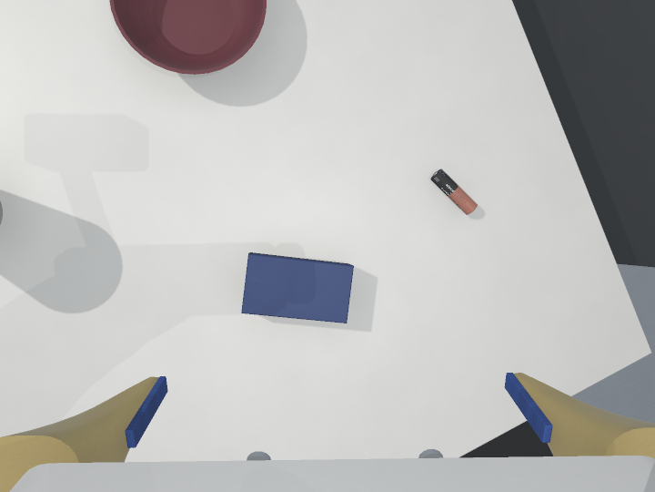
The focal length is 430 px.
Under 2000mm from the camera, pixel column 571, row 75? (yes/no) yes
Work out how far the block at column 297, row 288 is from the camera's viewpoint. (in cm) 37.4
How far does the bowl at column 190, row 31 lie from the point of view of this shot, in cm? 37.8
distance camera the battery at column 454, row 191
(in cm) 40.3
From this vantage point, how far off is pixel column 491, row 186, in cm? 42.3
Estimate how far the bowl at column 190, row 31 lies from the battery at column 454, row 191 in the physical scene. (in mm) 280
